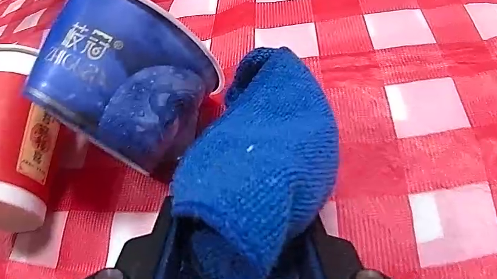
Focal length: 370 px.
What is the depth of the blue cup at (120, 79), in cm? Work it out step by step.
Physical size ≈ 5.5 cm
Edge pixels: (87, 137), (162, 8)
Size in pixels = sqrt((162 - 87)^2 + (137 - 8)^2) = 149 px
Distance = focal length * physical size / size in pixels = 370 * 5.5 / 149 = 13.7 cm
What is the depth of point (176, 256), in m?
0.096
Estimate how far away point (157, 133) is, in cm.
13.7
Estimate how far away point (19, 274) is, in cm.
15.2
